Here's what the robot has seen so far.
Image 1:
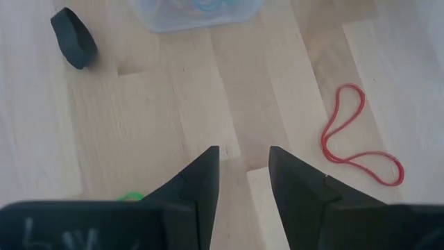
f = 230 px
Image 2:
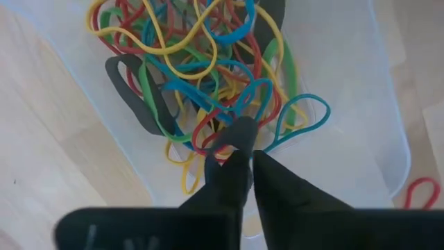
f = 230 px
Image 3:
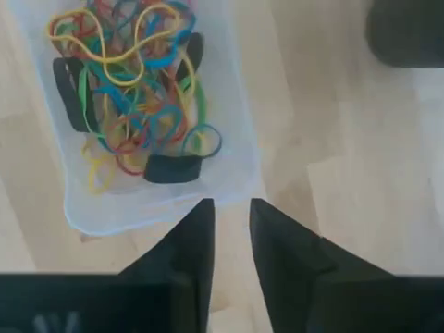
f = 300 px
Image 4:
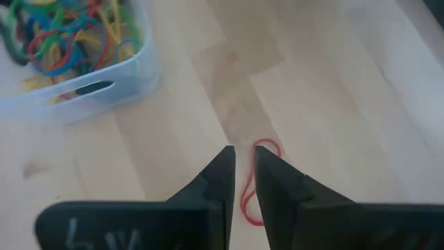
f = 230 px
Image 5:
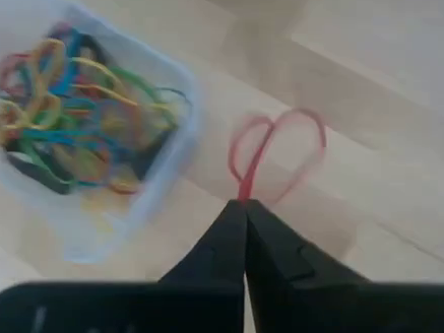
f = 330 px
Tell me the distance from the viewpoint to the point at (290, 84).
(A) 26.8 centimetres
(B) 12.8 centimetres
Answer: (A) 26.8 centimetres
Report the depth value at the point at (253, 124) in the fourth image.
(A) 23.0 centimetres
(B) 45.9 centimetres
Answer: (A) 23.0 centimetres
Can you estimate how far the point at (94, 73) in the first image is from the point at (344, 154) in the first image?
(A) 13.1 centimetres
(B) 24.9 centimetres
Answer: (B) 24.9 centimetres
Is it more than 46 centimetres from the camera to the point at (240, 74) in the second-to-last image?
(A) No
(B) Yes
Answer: (A) No
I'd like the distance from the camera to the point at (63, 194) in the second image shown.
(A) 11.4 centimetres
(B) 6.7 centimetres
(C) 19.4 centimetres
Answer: (C) 19.4 centimetres
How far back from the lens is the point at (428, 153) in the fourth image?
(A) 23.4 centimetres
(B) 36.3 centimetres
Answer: (A) 23.4 centimetres
